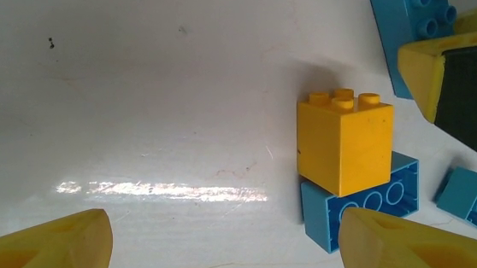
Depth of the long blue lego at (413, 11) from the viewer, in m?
Looking through the camera, the long blue lego at (413, 11) is about 0.16 metres away.
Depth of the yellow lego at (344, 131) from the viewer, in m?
Looking through the camera, the yellow lego at (344, 131) is about 0.14 metres away.
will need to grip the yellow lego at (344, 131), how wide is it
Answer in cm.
For the yellow lego at (344, 131), the width is 4 centimetres.
